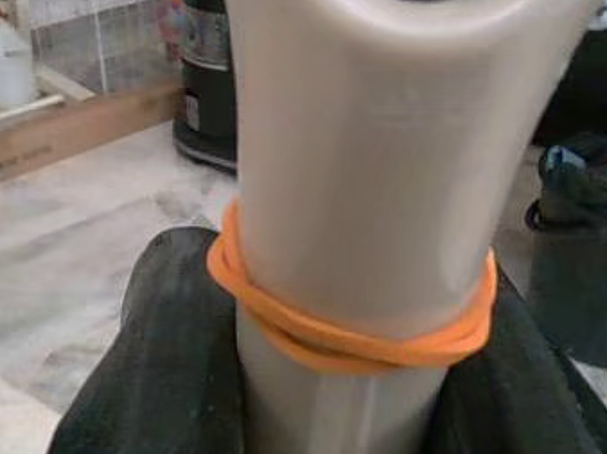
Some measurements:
(1) Find the real distance, not the image one, between the surface at (370, 146) and the surface at (387, 173). Report lengths in centimeters.
Solution: around 0.3 cm
(2) How far is the point at (378, 146) away from the surface at (286, 392)? Report lengths in centimeters.
Solution: around 2.4 cm
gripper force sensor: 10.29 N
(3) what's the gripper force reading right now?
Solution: 10.29 N
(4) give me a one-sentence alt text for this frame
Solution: Close-up of a smooth beige object with an orange band around it, between two dark gripper fingers.
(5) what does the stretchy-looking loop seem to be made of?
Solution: Rubber, by the look of it
(6) What's the distance from my viewpoint to the point at (378, 146)? Report lengths in centimeters.
Solution: around 6.6 cm
(7) The surface at (6, 365) vs the surface at (286, 392): how much deeper into the scene is the first? Report lengths in centimeters.
Solution: around 104.0 cm
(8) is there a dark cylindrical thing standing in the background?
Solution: Yes, there's a dark cylindrical object with a label standing behind, left of center.
